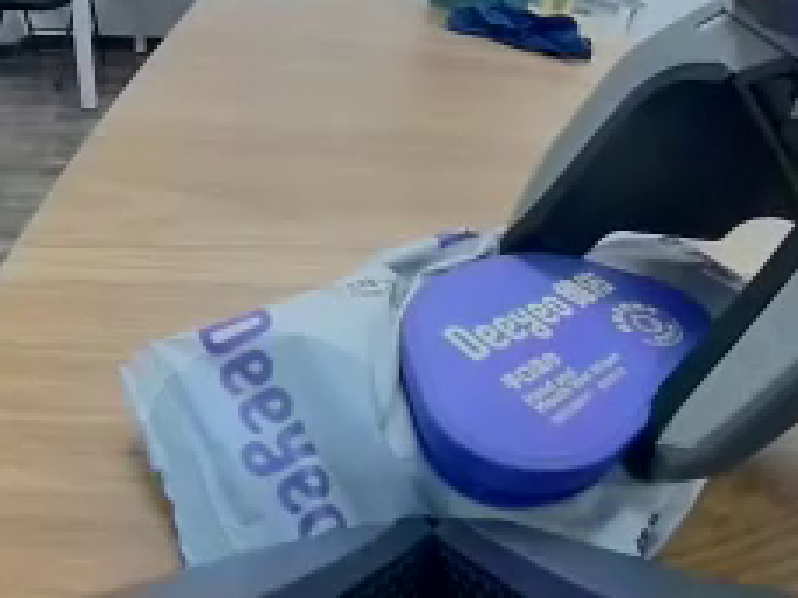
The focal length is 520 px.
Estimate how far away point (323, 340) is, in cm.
11.5
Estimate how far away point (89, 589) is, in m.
0.085
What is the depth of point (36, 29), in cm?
241.9
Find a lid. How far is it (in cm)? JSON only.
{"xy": [537, 365], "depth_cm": 13.0}
